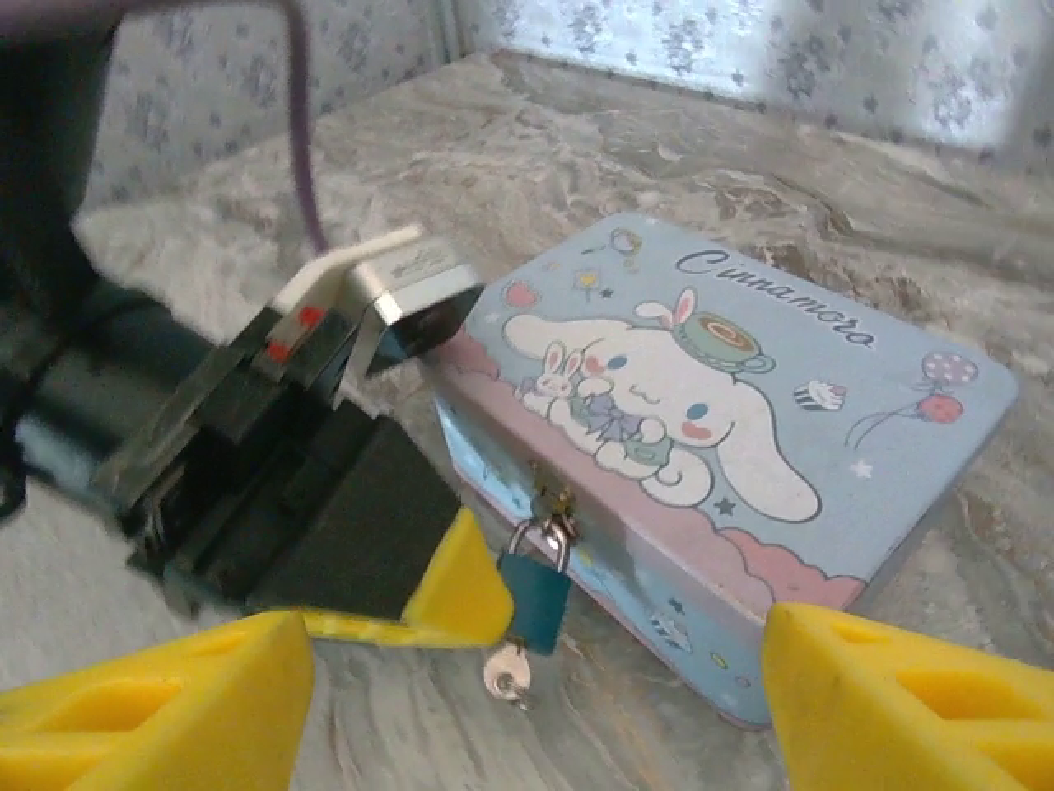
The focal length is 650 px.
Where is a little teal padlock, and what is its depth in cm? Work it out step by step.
Position in the image: (536, 599)
Edge pixels: (507, 589), (571, 586)
Apparent size = sqrt((571 - 507)^2 + (589 - 586)^2) = 64 px
Real size ≈ 2.1 cm
Depth = focal length * real size / apparent size = 650 * 2.1 / 64 = 21.3 cm
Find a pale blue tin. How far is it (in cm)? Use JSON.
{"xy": [832, 421], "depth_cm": 19.5}
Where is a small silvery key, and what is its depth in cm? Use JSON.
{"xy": [508, 673], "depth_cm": 18.6}
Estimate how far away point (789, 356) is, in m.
0.22
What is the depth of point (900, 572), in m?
0.24
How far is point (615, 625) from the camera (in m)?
0.23
